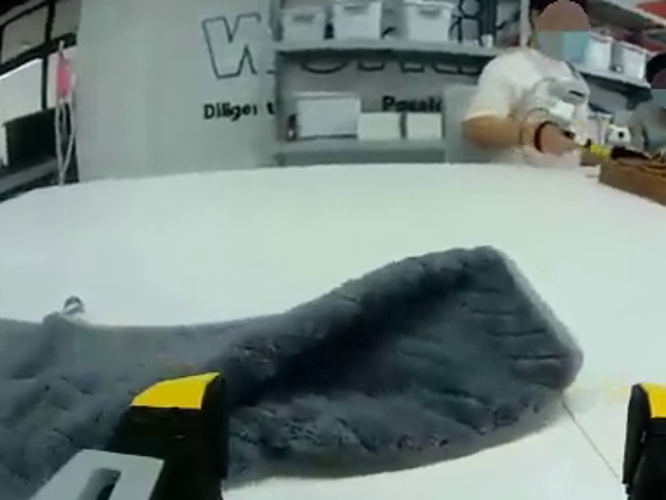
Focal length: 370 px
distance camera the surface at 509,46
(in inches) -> Roughly 85.0 in from the viewpoint.
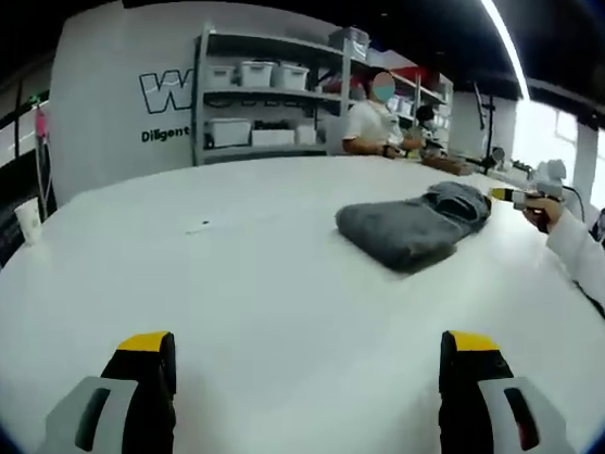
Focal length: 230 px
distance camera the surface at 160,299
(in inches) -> Roughly 6.7 in from the viewpoint.
